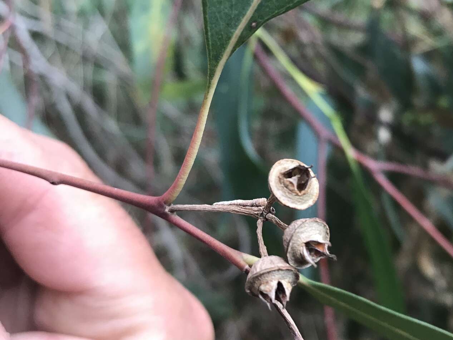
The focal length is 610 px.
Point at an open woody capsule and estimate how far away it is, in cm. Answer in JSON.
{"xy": [271, 279], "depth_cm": 9.5}
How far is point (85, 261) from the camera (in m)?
0.151
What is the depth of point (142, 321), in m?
0.154
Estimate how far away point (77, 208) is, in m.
0.155
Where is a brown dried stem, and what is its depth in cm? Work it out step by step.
Position in the image: (235, 209)
Edges: (168, 206), (286, 225)
Size in pixels = √((286 − 168)² + (225 − 206)²) = 120 px
Real size ≈ 2.0 cm
Depth = focal length × real size ÷ size in pixels = 610 × 2.0 ÷ 120 = 10.2 cm
